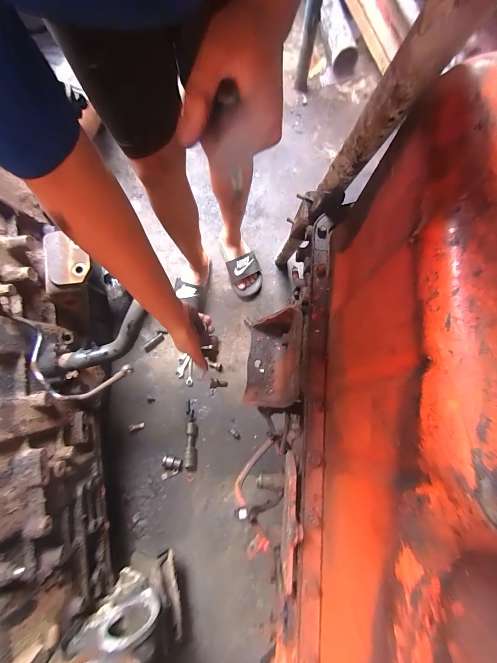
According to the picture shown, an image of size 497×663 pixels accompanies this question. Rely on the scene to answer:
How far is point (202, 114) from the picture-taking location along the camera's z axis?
19.8 centimetres

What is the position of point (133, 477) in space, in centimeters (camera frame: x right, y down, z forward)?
(-37.0, 46.8, 86.9)

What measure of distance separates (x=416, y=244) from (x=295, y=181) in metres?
1.211

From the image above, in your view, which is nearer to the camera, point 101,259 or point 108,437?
point 101,259

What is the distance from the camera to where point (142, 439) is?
0.902m

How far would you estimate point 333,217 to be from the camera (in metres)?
0.485

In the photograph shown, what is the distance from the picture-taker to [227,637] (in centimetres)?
75.9

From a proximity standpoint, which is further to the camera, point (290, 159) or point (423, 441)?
point (290, 159)

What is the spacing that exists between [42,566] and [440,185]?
82.0cm

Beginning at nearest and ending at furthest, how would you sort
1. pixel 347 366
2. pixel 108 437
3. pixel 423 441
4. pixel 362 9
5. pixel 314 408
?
pixel 423 441 → pixel 347 366 → pixel 314 408 → pixel 108 437 → pixel 362 9

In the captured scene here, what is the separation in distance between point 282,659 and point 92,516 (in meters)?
0.483

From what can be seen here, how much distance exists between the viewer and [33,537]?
484mm

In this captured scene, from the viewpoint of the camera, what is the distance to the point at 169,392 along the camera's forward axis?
0.945 metres

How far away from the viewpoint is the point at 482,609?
20.8 centimetres

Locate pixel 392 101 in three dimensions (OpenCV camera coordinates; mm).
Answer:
(150, -241, 302)

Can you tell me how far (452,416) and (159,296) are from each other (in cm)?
36.7

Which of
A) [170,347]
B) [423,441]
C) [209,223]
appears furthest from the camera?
[209,223]

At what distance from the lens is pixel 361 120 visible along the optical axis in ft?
1.147

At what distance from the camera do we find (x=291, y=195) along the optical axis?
125.7cm

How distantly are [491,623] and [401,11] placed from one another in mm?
1915

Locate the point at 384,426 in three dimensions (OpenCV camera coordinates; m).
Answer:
(0.115, 0.081, 0.242)

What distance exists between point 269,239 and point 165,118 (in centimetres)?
69.1

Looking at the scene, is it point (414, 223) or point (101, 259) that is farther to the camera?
point (101, 259)
